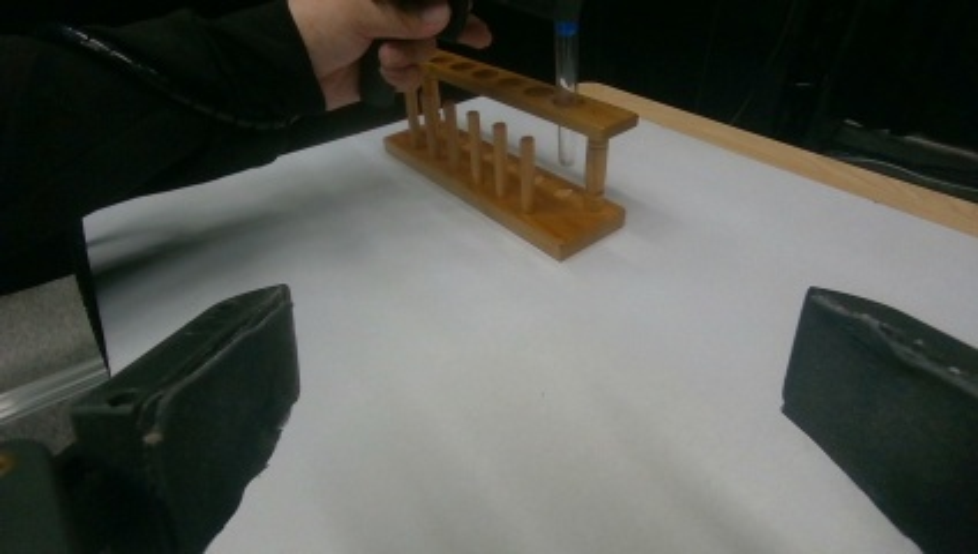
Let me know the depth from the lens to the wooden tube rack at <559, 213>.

36.3 cm

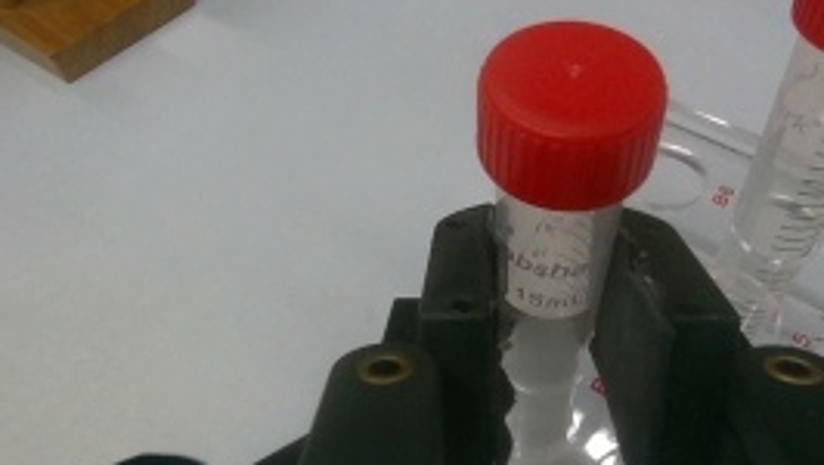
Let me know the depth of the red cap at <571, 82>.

6.3 cm

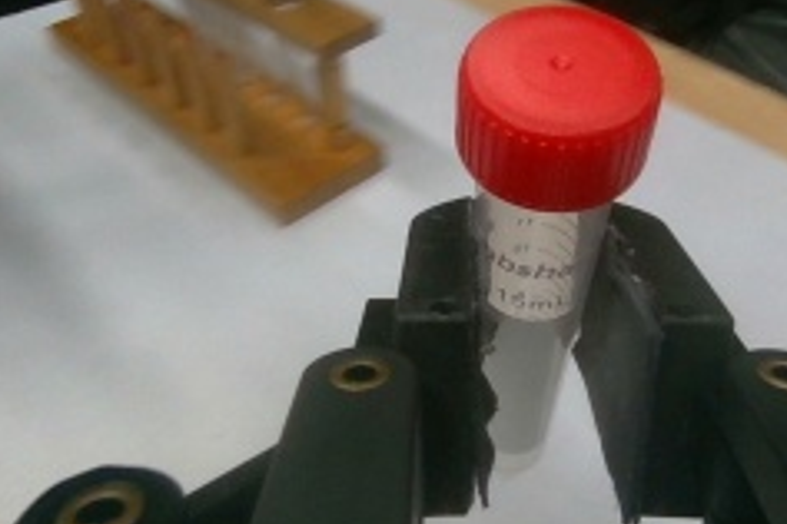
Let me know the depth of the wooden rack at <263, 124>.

38.1 cm

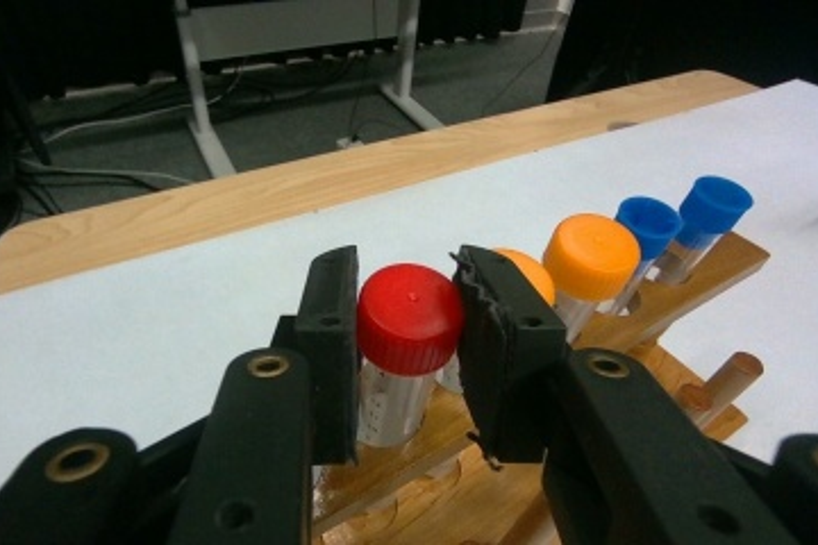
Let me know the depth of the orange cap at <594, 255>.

11.7 cm

